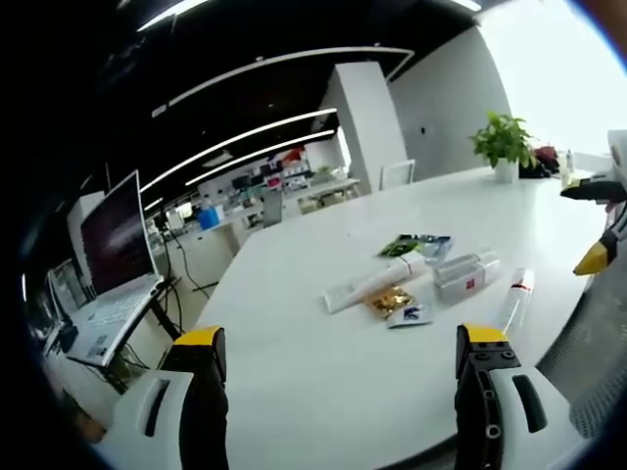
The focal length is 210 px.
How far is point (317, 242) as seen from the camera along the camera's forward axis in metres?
0.665

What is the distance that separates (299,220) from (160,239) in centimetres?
366.8

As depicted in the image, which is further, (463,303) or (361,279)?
(361,279)

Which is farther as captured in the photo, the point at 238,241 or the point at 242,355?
the point at 238,241

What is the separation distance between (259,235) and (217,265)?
1.726 m

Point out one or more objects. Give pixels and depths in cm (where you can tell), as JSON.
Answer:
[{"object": "potted plant", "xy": [505, 145]}, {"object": "small white-and-blue sachet", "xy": [410, 314], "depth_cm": 26.2}, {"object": "red label", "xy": [469, 284], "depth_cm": 25.6}, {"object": "dark green packet", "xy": [415, 244], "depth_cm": 45.3}, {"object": "gold sachet", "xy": [389, 300], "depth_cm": 30.8}, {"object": "white round table", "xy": [324, 391], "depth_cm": 18.9}]

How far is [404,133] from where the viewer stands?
9.848 ft

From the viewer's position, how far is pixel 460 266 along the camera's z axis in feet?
0.925

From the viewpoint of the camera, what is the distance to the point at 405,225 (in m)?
0.589

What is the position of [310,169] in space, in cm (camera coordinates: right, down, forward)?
(-56.3, -166.8, 471.1)

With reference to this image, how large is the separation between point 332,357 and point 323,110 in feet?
14.860

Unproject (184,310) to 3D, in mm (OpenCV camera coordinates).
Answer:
(-1775, 840, 1894)

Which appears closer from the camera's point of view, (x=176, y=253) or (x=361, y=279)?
(x=361, y=279)

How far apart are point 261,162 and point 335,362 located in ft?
17.113

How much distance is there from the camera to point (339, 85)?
2.222 m

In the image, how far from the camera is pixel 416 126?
2684mm

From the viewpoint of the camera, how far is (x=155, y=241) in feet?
9.297

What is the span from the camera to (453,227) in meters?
0.479
